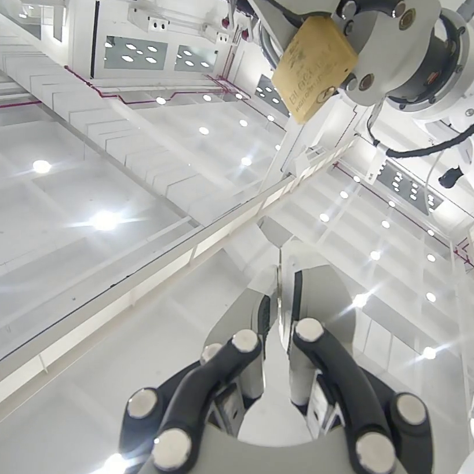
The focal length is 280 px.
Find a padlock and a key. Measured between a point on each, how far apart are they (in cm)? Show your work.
Padlock: at (313, 69), depth ≈ 13.2 cm
Key: at (280, 286), depth ≈ 11.7 cm
Difference across the image ≈ 10.6 cm
Depth difference = 13.2 - 11.7 = 1.5 cm
Total distance = √(difference across the image² + depth difference²) = √(10.6² + 1.5²) = 10.7 cm
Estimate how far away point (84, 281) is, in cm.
235.4
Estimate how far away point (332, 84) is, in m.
0.13
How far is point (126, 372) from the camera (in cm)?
216.3
